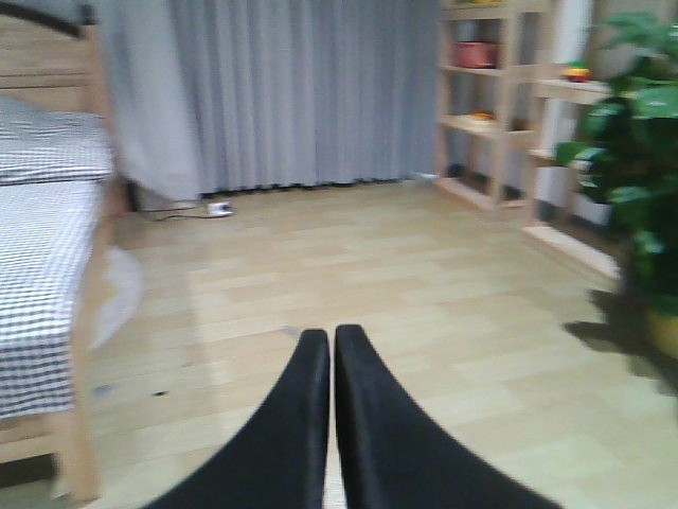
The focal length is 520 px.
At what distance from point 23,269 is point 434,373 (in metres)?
1.201

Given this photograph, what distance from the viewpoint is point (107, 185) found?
86.26 inches

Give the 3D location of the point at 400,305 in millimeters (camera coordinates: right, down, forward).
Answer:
(286, 297, 2089)

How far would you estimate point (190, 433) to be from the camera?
4.678ft

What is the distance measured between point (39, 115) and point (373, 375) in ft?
9.645

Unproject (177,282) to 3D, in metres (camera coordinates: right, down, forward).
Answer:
(-0.646, 0.220, 2.250)

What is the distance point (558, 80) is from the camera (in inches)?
97.09

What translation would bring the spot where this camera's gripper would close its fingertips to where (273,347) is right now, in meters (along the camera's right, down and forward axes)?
(-0.189, 0.370, 1.690)

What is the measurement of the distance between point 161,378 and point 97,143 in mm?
1108

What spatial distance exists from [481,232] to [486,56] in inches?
38.65

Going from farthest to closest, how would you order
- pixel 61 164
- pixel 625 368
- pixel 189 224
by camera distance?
pixel 189 224 > pixel 61 164 > pixel 625 368

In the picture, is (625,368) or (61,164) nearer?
(625,368)

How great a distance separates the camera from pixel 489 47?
2911 mm

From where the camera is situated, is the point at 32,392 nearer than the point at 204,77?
Yes

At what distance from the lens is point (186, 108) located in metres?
3.048

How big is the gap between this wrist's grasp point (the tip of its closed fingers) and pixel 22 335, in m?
1.124

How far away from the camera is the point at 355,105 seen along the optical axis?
136.16 inches

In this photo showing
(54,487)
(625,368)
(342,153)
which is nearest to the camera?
(54,487)

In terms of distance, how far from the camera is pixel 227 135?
3226 mm

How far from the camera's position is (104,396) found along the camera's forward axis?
1560mm

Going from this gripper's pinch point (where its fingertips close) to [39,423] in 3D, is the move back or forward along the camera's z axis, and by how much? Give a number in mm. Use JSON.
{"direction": "forward", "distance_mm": 994}

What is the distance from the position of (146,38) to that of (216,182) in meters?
0.923

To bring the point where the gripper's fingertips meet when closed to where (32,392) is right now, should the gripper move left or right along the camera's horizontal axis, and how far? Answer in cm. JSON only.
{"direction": "left", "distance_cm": 60.2}

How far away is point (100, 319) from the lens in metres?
1.936

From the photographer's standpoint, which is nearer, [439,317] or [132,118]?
[439,317]

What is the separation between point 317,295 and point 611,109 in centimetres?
123.6

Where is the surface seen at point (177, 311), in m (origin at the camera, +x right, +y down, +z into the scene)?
(-0.584, 0.309, 2.034)
